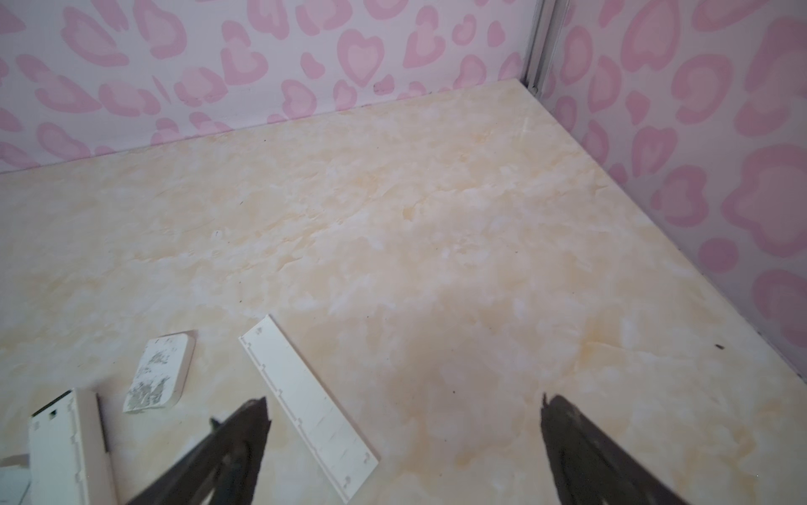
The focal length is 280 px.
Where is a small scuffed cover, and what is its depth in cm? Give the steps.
Position in the image: (155, 392)
Opposite edges: (137, 366), (184, 382)
Apparent span = √((184 - 137)² + (382 - 366)²) = 50 px
True span ≈ 4.2 cm
Distance = focal length × true span / apparent span = 280 × 4.2 / 50 = 23.5 cm
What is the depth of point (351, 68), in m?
0.457
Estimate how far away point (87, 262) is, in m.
0.317
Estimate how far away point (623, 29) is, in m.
0.349
